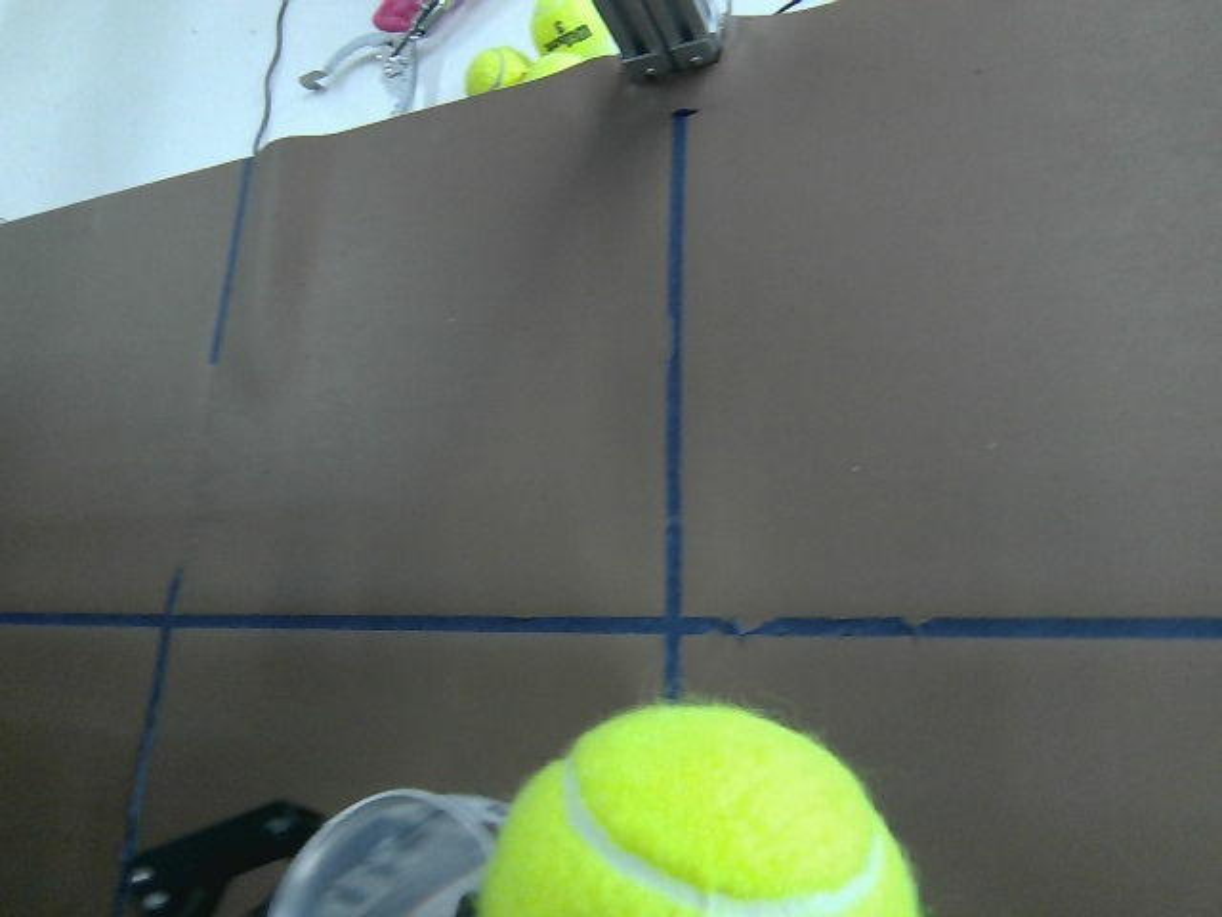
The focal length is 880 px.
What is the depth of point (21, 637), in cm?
72.3
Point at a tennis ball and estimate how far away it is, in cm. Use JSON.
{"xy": [680, 810], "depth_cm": 12.5}
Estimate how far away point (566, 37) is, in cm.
72.5
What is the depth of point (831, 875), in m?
0.120
